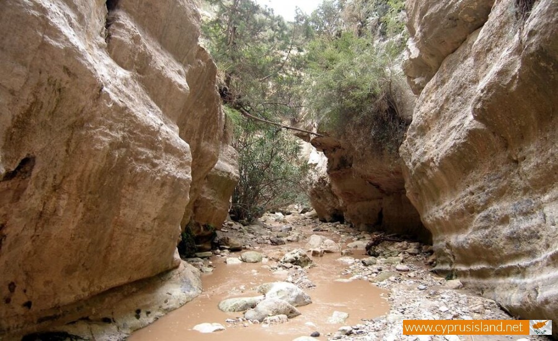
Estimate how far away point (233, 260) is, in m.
7.031
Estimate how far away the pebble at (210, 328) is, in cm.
358.8
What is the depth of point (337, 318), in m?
3.900
